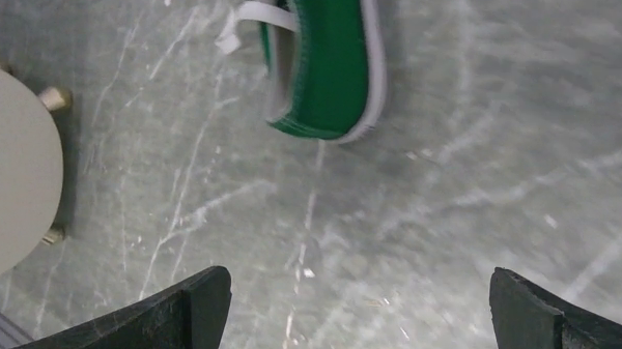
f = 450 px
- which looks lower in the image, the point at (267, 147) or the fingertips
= the fingertips
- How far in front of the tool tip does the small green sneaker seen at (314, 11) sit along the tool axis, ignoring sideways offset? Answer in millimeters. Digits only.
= 167
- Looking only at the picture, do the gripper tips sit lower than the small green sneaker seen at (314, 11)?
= yes
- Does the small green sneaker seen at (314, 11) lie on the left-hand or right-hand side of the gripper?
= left
